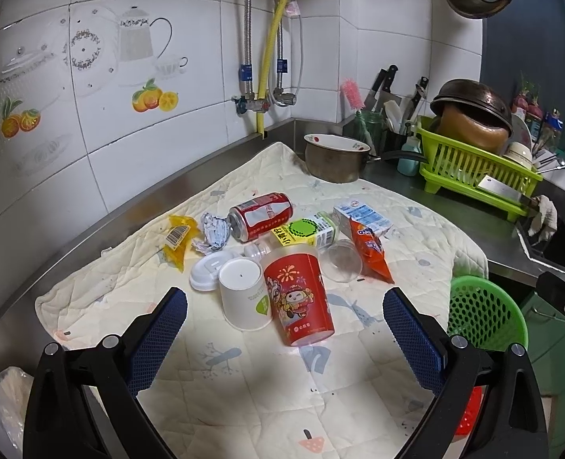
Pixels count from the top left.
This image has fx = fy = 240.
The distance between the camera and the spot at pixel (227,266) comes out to 297 mm.
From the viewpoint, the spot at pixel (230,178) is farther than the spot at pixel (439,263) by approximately 166 mm.
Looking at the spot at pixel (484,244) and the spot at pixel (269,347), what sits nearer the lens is the spot at pixel (269,347).
